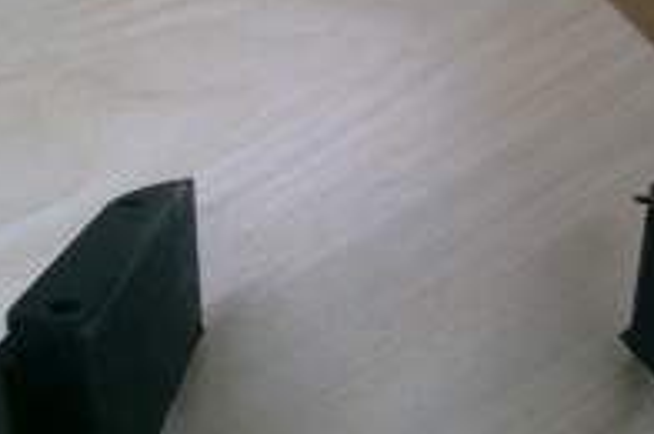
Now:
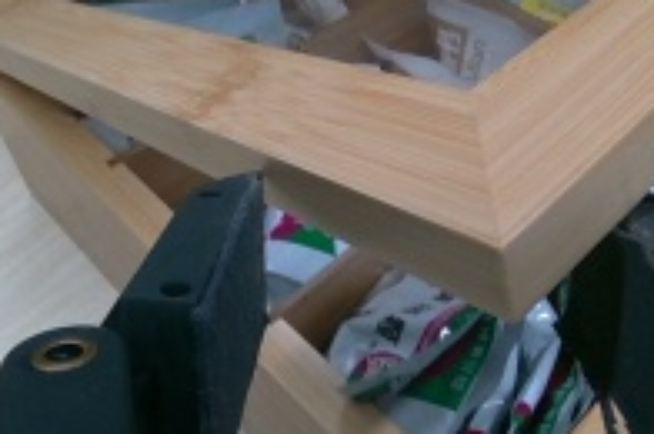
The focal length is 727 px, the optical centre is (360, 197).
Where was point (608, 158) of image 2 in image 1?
moved
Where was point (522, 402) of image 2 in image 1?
out of view
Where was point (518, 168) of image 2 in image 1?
moved
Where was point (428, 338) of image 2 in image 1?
out of view
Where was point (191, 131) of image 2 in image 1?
moved
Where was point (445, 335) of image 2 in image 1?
out of view
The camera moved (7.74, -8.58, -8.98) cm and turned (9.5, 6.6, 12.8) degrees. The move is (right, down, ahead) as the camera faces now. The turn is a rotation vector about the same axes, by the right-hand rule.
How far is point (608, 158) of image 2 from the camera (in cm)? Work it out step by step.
Match in image 1: it moved, so can't triangulate
Depth: about 8.1 cm
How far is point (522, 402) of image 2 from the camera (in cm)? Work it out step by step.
Match in image 1: out of view, so can't triangulate
Depth: about 16.5 cm
